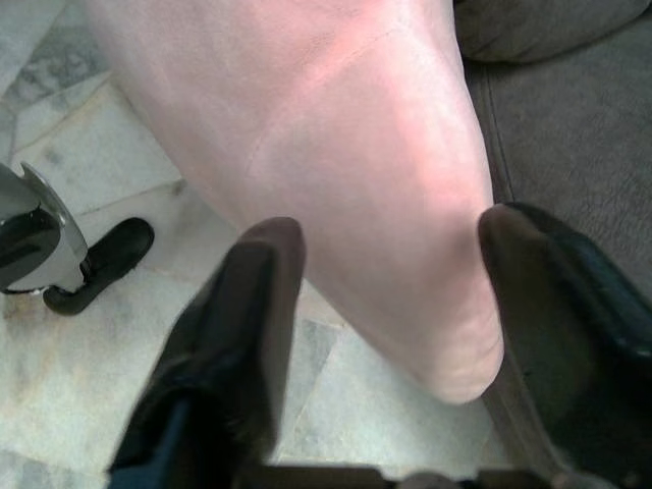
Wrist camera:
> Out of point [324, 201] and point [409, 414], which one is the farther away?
Point [409, 414].
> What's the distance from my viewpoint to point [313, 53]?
Roughly 12 cm.
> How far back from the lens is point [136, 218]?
Roughly 68 cm.
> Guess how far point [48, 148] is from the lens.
Roughly 72 cm.
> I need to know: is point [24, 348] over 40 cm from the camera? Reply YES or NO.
YES.
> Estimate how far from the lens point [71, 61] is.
Roughly 74 cm.
